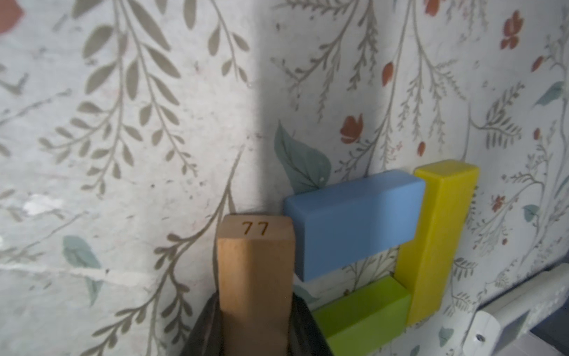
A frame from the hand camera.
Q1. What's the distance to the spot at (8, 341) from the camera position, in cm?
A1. Around 6.1 centimeters.

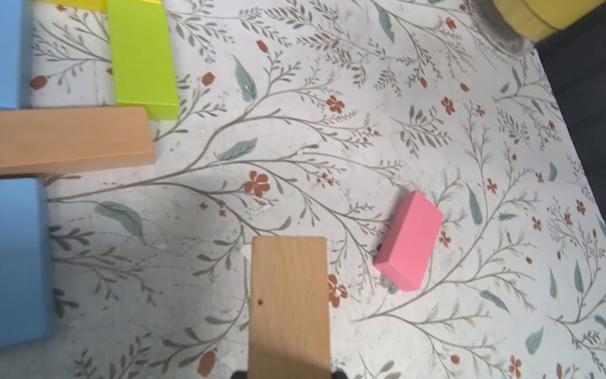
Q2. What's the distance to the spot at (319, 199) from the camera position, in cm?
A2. Around 20.2 centimeters.

